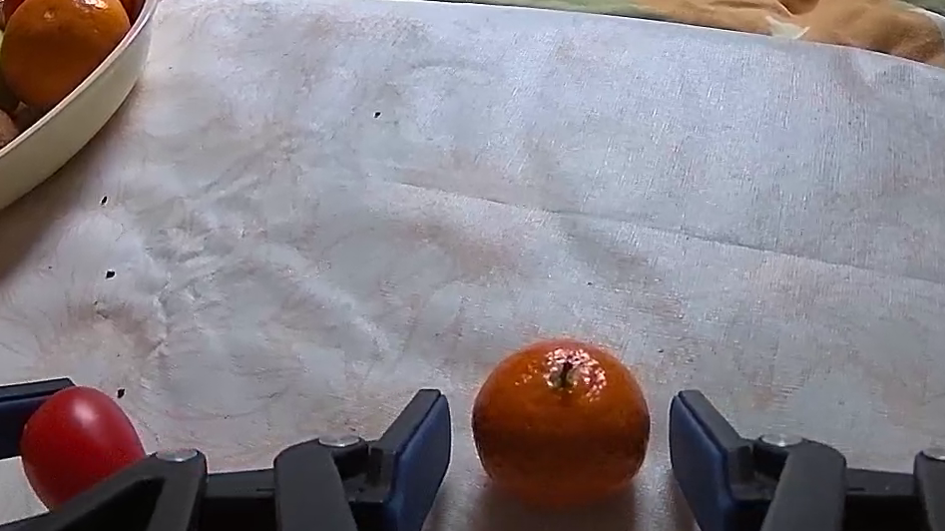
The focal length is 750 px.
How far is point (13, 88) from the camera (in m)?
0.255
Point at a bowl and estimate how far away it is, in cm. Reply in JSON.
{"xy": [52, 141], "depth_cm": 23.8}
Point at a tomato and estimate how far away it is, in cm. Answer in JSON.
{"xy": [80, 438], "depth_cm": 13.3}
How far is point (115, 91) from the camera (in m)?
0.265
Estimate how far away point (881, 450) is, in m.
0.160
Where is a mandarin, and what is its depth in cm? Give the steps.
Location: (562, 416)
Edge pixels: (472, 423), (649, 423)
Span in pixels = 649 - 472 = 177 px
Physical span ≈ 3.4 cm
Depth = focal length * physical span / span in pixels = 750 * 3.4 / 177 = 14.4 cm
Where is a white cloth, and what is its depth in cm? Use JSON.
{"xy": [334, 205], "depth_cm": 23.2}
